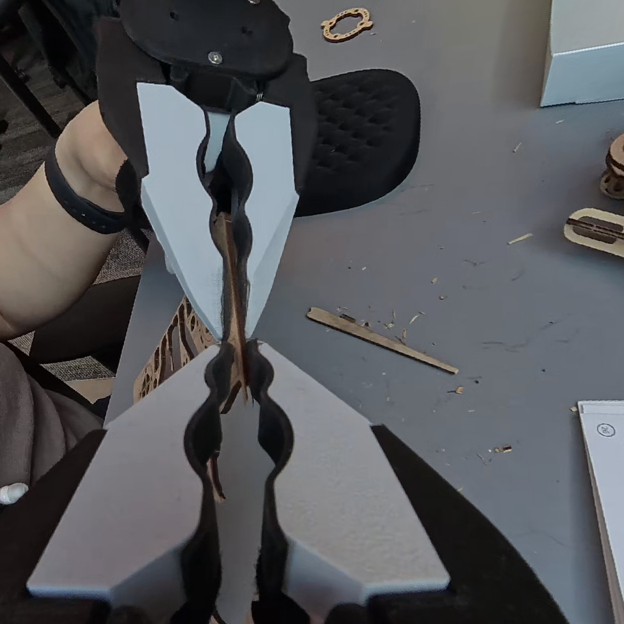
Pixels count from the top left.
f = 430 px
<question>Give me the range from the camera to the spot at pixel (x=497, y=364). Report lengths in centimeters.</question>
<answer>approx. 24.2 centimeters</answer>
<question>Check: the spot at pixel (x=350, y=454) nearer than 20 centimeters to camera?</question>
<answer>yes</answer>
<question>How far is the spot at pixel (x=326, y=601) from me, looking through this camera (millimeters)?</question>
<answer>approx. 63 millimeters</answer>
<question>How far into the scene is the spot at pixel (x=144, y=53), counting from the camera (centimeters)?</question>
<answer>approx. 17.8 centimeters</answer>
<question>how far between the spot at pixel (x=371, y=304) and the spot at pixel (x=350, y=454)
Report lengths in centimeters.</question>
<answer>approx. 19.7 centimeters</answer>
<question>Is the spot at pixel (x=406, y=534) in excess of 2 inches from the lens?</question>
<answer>yes</answer>
